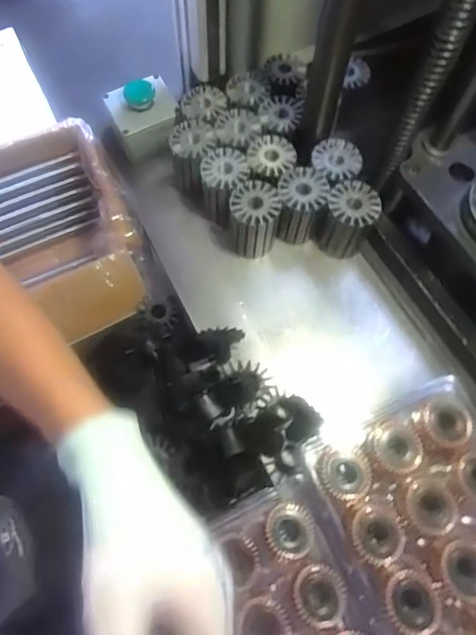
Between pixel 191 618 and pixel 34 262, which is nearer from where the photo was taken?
pixel 191 618

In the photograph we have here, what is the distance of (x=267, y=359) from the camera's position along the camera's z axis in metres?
0.557

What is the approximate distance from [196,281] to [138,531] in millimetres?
311

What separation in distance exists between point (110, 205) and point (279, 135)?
214 mm

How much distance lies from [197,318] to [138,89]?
27.9 centimetres

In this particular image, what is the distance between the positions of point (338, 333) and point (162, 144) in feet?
1.023

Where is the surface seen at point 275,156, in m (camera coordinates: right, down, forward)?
(0.041, -0.178, 0.547)

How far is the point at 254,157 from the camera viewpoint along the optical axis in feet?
1.798

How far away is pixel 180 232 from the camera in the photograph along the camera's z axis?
59.9 centimetres

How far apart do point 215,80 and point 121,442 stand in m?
0.430

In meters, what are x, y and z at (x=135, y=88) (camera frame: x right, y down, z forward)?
(-0.123, -0.276, 0.572)

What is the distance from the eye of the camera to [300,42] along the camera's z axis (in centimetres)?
68.2

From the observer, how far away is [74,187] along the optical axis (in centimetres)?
67.2

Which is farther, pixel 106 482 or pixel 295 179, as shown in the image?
pixel 295 179

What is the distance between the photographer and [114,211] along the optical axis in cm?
59.5

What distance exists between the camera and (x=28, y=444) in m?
0.973

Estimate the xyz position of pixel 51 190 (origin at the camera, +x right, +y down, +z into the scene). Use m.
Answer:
(-0.254, -0.174, 0.666)

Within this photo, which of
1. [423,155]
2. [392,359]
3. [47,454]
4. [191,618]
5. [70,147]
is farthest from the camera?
[47,454]

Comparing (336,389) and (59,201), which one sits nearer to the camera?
(336,389)

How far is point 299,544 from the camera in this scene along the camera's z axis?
1.499 ft

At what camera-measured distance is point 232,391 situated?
519mm

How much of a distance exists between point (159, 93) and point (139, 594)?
19.39 inches

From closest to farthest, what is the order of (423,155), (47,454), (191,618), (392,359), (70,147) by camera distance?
1. (191,618)
2. (423,155)
3. (392,359)
4. (70,147)
5. (47,454)
